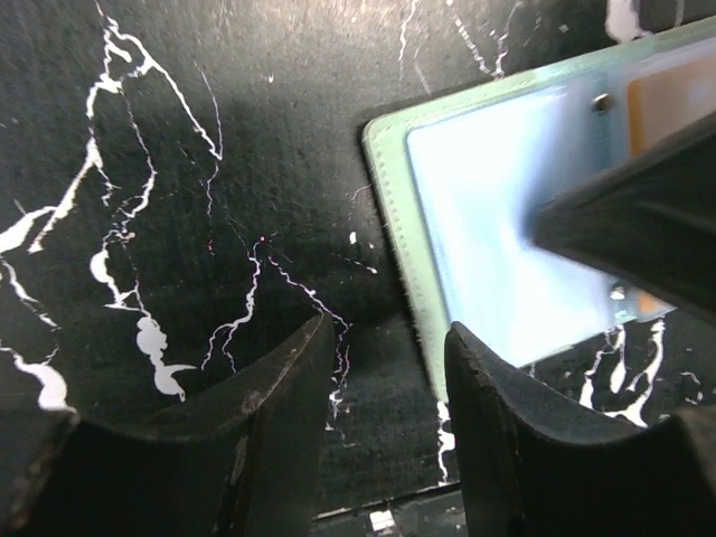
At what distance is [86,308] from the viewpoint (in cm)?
14.9

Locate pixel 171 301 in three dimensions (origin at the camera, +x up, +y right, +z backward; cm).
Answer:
(-1.0, -5.7, -15.3)

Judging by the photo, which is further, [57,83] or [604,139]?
[604,139]

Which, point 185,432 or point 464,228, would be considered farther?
point 464,228

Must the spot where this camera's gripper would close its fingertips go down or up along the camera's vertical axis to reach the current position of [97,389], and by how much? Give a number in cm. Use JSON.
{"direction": "down", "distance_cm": 1.9}

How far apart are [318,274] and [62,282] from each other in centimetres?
7.4

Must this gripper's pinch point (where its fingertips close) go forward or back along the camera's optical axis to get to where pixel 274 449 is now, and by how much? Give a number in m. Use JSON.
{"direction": "back", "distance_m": 0.068}

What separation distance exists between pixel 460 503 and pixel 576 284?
0.11 m

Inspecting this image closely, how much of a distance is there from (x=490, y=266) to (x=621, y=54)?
0.264 ft

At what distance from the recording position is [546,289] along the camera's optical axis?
0.17 metres

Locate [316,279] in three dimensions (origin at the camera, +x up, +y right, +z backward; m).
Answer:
(-0.004, -0.013, -0.159)

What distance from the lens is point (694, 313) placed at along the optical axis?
0.12 meters

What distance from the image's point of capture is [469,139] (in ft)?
0.49

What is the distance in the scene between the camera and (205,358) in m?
0.16

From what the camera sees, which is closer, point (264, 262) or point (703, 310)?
point (703, 310)

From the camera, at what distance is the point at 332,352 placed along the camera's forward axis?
0.15 m

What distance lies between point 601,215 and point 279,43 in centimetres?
10.2

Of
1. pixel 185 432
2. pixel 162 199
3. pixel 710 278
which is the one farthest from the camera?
pixel 162 199

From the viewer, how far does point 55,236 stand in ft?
0.46

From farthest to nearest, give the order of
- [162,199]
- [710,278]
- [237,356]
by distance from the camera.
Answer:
[237,356], [162,199], [710,278]

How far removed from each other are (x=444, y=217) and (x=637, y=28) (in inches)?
3.46

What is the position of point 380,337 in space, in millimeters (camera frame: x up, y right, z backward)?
(-24, 8, -171)

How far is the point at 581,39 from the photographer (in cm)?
14.8

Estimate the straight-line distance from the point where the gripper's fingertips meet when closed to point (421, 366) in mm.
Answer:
37

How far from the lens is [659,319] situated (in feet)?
0.64

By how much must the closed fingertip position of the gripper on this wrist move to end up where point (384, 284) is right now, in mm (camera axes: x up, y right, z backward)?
(14, 1, -15)

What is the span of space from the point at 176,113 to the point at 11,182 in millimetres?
47
